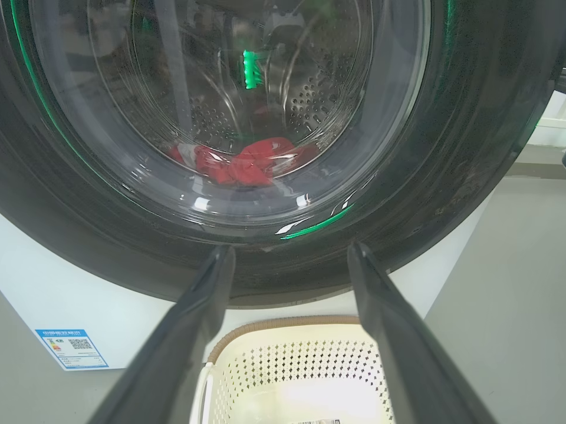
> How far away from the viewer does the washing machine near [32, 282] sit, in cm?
33.4 cm or so.
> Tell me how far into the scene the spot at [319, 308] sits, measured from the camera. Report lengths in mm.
Maybe 416 mm.
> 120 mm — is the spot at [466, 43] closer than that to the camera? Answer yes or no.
no
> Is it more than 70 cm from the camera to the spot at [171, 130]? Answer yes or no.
no
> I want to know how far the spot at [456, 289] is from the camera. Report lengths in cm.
About 63.9 cm.
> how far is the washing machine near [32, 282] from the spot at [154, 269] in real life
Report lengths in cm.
Approximately 16.9 cm.
